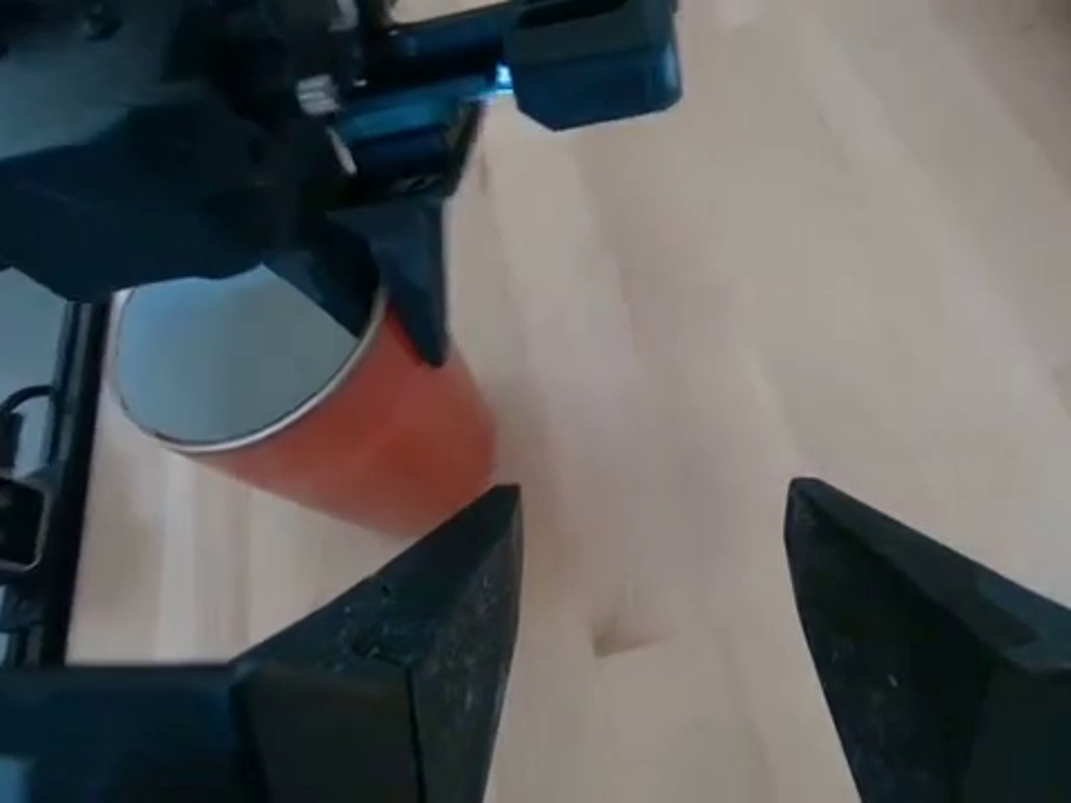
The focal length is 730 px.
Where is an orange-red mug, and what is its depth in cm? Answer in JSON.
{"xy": [304, 404], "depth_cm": 19.6}
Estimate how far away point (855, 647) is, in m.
0.085
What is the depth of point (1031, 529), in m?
0.243
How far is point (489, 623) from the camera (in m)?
0.084
